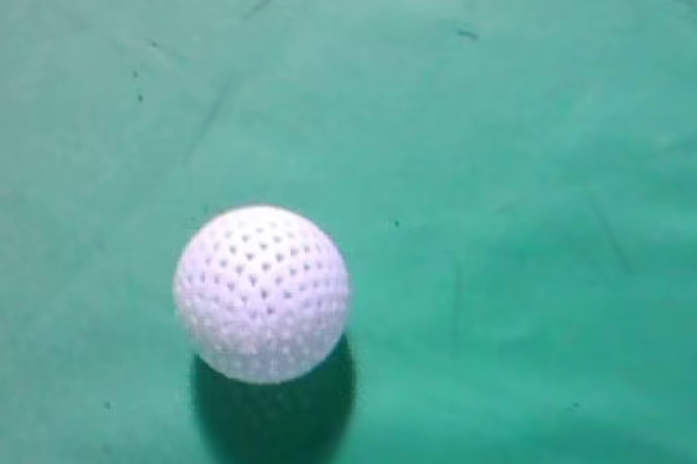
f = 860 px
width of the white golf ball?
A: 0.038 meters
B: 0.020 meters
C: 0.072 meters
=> A
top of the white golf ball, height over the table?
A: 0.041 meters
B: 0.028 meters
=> A
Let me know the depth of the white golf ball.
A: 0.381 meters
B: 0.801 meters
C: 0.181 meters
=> C
